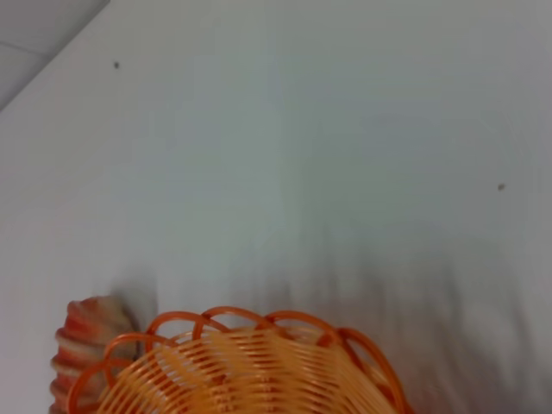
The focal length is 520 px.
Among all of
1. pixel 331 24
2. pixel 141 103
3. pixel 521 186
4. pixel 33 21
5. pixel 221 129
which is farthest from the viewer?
pixel 33 21

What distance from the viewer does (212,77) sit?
1.047 feet

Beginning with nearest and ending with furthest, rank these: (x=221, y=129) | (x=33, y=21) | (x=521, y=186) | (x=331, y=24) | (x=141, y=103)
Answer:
(x=521, y=186) → (x=331, y=24) → (x=221, y=129) → (x=141, y=103) → (x=33, y=21)

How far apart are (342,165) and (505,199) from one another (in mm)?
76

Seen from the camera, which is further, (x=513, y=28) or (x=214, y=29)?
(x=214, y=29)

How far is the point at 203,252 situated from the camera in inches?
12.04

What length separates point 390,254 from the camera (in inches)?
8.67

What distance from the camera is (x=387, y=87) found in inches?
8.97

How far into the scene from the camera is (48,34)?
1.505ft

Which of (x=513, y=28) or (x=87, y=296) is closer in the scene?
(x=513, y=28)

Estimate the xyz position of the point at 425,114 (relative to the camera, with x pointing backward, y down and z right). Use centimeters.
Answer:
(-21.4, -3.8, 5.9)

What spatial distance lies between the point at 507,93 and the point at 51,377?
0.40 m

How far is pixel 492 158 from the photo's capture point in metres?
0.19

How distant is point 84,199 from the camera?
418mm

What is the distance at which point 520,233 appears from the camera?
184 mm

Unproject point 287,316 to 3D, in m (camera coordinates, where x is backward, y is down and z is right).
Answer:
(-0.244, 0.051, 0.003)

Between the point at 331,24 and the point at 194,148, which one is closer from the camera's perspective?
the point at 331,24

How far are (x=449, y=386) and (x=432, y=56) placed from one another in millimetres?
130

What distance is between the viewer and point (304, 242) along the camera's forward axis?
0.827ft

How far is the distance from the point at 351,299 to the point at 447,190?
0.06 m

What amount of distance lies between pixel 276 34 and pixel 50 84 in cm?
29.6

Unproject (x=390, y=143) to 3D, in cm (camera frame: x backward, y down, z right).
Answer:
(-22.5, -2.8, 4.7)

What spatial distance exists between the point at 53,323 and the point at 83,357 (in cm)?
13.6
